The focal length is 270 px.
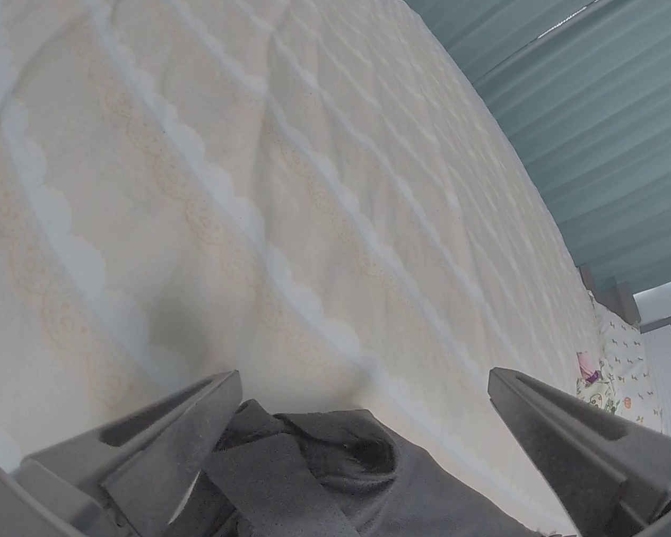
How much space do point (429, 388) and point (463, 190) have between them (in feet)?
0.900

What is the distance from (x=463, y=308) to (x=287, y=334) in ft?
0.623

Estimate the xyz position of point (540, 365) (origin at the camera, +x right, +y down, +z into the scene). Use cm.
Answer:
(31.6, 16.0, 35.6)

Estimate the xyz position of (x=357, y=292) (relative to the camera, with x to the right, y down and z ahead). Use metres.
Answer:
(0.014, 0.016, 0.181)

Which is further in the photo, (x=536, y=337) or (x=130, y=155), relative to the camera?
(x=536, y=337)

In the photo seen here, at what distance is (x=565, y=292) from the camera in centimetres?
65.6

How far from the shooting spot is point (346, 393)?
15.3 cm

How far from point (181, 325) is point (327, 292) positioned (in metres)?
0.083

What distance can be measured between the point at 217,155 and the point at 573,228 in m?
1.833

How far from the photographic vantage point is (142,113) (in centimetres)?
12.2

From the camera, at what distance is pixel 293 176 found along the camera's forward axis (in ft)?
0.573

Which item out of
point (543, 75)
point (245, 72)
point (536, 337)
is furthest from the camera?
point (543, 75)

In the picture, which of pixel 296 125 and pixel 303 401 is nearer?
pixel 303 401

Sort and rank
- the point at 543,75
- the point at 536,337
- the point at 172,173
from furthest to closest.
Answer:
the point at 543,75 > the point at 536,337 > the point at 172,173

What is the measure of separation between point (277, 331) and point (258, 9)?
30.8 centimetres

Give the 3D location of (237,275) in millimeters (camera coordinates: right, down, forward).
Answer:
(-49, 4, 136)

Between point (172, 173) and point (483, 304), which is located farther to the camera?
point (483, 304)

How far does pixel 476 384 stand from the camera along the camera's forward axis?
233mm

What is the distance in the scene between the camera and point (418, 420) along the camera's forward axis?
178 millimetres

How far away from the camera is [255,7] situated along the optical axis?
0.682 feet

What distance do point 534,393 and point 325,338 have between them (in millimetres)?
111

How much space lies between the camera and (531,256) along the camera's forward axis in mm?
499

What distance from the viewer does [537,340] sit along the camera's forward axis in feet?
1.231
